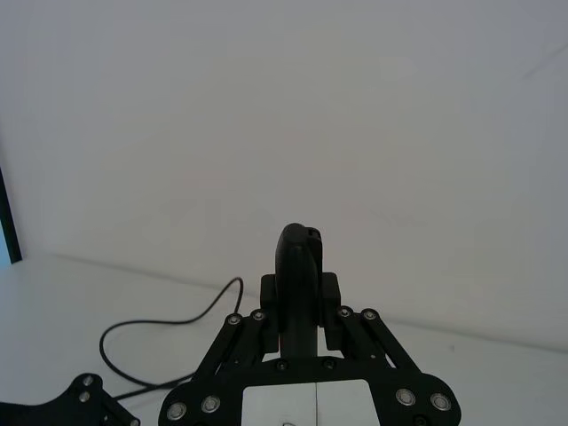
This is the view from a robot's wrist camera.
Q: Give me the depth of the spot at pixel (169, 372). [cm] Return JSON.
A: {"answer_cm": 41.7}
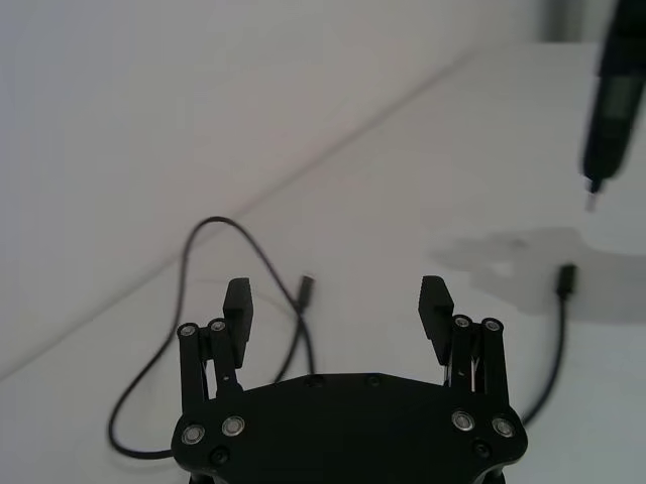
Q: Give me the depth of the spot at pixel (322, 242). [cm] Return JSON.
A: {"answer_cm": 45.6}
